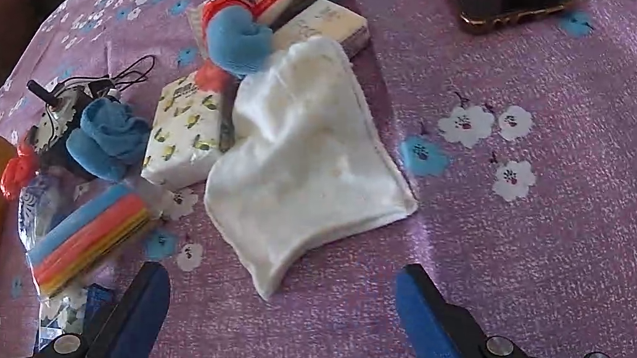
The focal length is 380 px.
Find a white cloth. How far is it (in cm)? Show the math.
Pixel: (306, 177)
Edge pixels: (208, 214), (371, 117)
Size in pixels = sqrt((371 - 208)^2 + (214 - 117)^2) = 190 px
Physical size ≈ 9.5 cm
Distance = focal length * physical size / size in pixels = 380 * 9.5 / 190 = 19.0 cm
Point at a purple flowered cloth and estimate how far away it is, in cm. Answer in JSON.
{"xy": [590, 162], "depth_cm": 12.4}
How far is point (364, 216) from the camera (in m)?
0.16
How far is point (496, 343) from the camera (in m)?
0.07
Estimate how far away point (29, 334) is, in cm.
22.3
